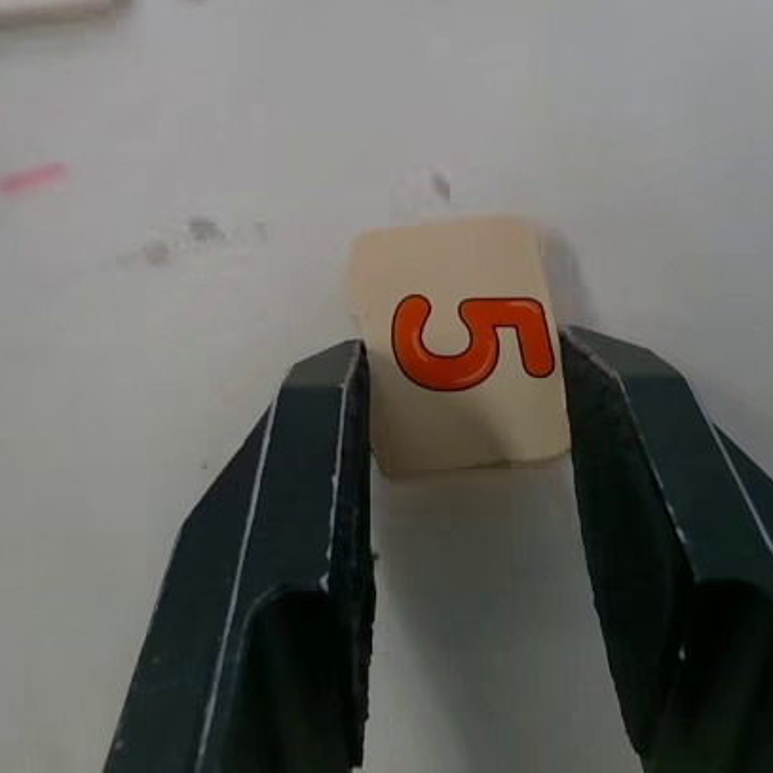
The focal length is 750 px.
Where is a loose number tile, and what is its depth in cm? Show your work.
Pixel: (460, 344)
Edge pixels: (440, 221), (475, 466)
Apparent size = sqrt((475 - 440)^2 + (466 - 221)^2) = 247 px
Actual size: about 3.5 cm
Distance from the camera = focal length * actual size / apparent size = 750 * 3.5 / 247 = 10.6 cm
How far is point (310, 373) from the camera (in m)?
0.089
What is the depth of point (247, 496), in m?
0.067
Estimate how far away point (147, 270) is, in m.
0.118
